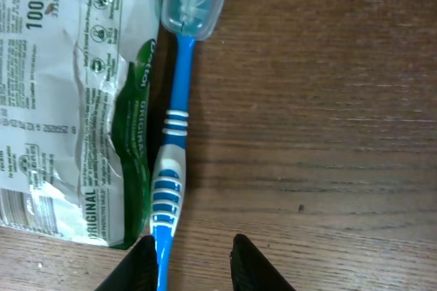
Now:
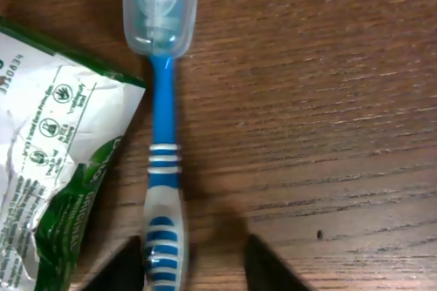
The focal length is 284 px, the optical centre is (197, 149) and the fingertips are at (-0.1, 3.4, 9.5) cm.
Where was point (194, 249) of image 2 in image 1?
[194, 204]
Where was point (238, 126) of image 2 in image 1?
[251, 108]
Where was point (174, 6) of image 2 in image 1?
[206, 0]
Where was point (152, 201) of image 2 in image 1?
[162, 156]
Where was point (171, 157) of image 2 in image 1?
[183, 122]
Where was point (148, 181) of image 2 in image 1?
[162, 139]
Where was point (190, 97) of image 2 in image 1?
[215, 76]
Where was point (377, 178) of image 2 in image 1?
[356, 170]
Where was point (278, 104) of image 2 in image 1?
[288, 96]
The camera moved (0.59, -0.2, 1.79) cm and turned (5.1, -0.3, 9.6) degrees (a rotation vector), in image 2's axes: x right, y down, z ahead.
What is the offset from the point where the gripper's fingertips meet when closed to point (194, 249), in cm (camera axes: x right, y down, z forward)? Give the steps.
Same point in image 1: (194, 204)
Lens distortion: small
With the camera's turn undone = (194, 204) rotated by (-5.1, 0.3, -9.6) degrees = (207, 230)
Shift in y = 230 - 249 = -19 px
Pixels from centre = 230 - 149 = 81 px
Depth = (focal length · move down - pixels from centre · move ahead) / shift = (284 · (-0.2) - 81 · 1.79) / (-19) = (-56.8 - 144.99) / (-19) = -201.79 / (-19) = 10.6 cm
Right of the camera = (x - centre x) · depth / focal length = (194 - 197) · 10.6 / 284 = -0.1 cm
Down from the camera = (y - centre y) · depth / focal length = (249 - 149) · 10.6 / 284 = 3.7 cm
From the fingertips = (right, down, depth) - fingertips = (-0.1, 3.7, 10.6) - (-0.1, 3.4, 9.5) = (0.0, 0.3, 1.1) cm
If I closed now, would that point be between the fingertips? maybe
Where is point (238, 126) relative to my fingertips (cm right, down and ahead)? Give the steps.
Same point in image 1: (251, 108)
Lens distortion: small
With the camera's turn undone = (251, 108) rotated by (-5.1, 0.3, -9.6) degrees = (247, 125)
Shift in x = 247 - 238 = 9 px, too small to triangulate
Depth ≈ 9.2 cm
Right of the camera = (x - centre x) · depth / focal length = (238 - 197) · 9.2 / 284 = 1.3 cm
Down from the camera = (y - centre y) · depth / focal length = (126 - 149) · 9.2 / 284 = -0.7 cm
From the fingertips = (right, down, depth) - fingertips = (1.3, -0.7, 9.2) - (-0.1, 3.4, 9.5) = (1.4, -4.1, -0.3) cm
If I closed now, would that point be between the fingertips? no
